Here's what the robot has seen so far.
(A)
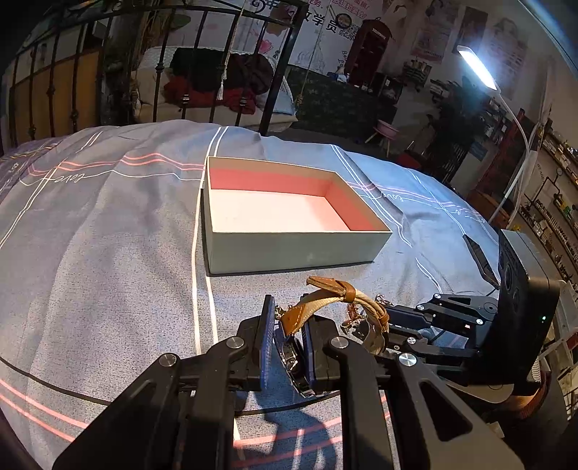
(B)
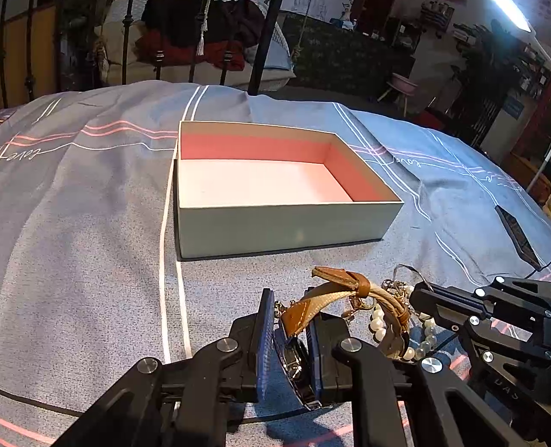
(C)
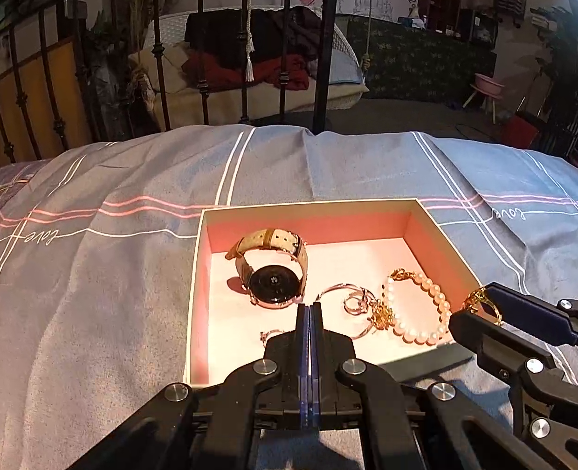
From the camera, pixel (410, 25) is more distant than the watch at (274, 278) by one hundred sixty-five centimetres.
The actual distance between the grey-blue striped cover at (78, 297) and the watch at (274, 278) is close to eighteen centimetres.
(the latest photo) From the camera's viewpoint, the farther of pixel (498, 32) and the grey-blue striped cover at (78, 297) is pixel (498, 32).
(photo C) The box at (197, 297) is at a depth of seventeen centimetres.
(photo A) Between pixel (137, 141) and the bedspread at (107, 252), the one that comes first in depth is the bedspread at (107, 252).
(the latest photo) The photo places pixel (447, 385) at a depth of six centimetres.
